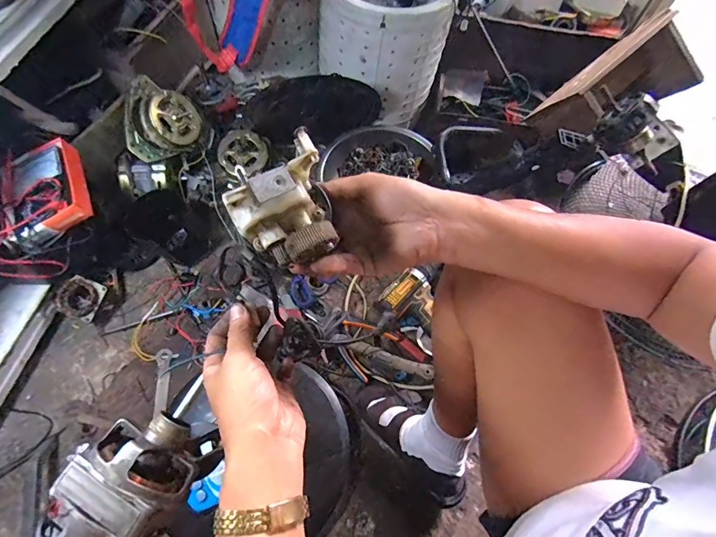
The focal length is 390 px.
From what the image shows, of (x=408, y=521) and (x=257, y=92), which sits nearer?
(x=408, y=521)

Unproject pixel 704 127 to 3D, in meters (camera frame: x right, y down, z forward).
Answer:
(1.141, -0.464, 1.282)

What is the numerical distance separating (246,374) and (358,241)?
137 millimetres

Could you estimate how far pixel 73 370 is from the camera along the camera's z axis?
2.402 ft

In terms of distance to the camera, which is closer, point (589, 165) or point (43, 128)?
point (43, 128)

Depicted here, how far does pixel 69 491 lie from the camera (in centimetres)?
27.4

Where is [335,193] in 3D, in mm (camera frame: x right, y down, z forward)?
(-19, -63, 326)

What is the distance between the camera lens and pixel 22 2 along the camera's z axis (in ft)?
1.853

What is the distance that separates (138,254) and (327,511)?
62.9 cm

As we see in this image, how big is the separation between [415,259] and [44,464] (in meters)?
0.717

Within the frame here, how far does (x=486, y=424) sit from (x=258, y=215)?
1.174 ft

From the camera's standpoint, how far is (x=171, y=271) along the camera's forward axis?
0.839 meters

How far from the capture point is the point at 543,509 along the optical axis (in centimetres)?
36.0

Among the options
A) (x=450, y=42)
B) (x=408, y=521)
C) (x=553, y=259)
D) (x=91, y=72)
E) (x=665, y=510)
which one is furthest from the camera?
(x=450, y=42)

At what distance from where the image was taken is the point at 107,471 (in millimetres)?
275

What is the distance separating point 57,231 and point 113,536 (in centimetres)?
55.8

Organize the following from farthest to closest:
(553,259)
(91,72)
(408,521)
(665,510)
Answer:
(91,72)
(408,521)
(553,259)
(665,510)

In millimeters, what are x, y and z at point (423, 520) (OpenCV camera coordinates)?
(109, 423, 653)

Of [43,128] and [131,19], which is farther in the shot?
[131,19]

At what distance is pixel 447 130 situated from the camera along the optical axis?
36.41 inches

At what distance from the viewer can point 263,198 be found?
262 millimetres

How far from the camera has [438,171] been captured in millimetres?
863

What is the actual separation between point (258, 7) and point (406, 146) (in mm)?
414
